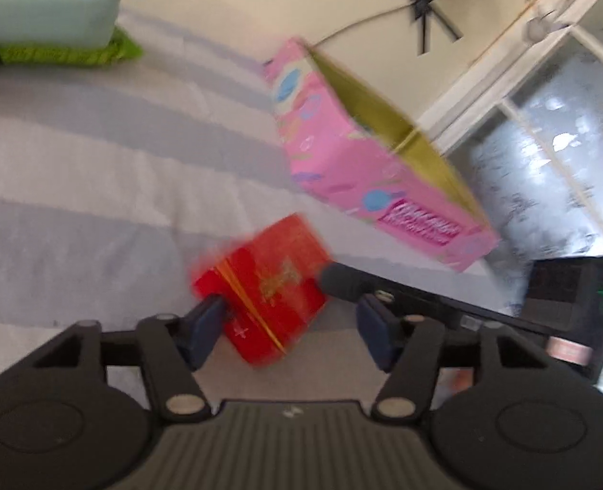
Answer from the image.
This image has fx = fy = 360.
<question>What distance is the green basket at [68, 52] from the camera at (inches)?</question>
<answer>around 7 inches</answer>
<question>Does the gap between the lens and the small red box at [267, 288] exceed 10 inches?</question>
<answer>no</answer>
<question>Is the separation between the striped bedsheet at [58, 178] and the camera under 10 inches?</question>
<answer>yes</answer>
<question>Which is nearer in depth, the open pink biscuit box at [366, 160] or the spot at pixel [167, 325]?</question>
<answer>the spot at pixel [167, 325]</answer>
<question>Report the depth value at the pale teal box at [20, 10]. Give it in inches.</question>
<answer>around 5 inches</answer>
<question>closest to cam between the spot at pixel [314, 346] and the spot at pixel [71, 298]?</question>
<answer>the spot at pixel [71, 298]</answer>
